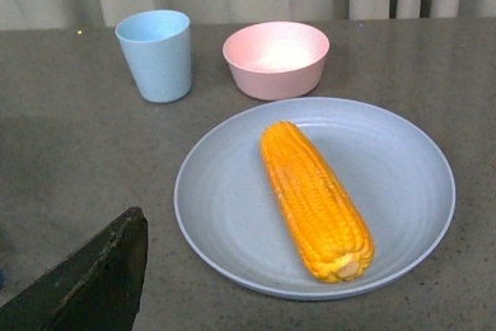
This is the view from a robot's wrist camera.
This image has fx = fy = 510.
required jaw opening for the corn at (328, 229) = 5 centimetres
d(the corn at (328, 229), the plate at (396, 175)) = 12 centimetres
